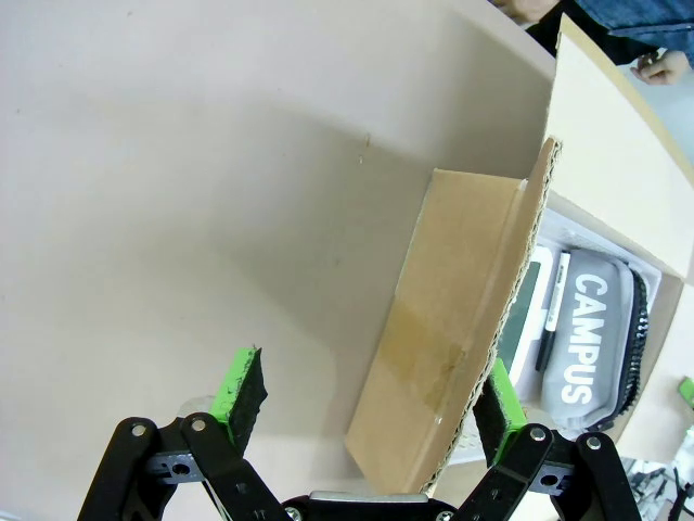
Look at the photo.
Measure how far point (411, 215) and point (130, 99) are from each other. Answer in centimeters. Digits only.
22.2
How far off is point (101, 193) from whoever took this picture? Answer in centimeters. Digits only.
21.8
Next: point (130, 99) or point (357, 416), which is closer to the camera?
point (130, 99)
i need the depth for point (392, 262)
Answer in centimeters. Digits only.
31.0
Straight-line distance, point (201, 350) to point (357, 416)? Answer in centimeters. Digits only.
14.7
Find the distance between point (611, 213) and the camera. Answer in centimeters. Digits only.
24.6
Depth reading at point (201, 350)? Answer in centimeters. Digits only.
27.0
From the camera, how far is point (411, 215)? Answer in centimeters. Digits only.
30.6
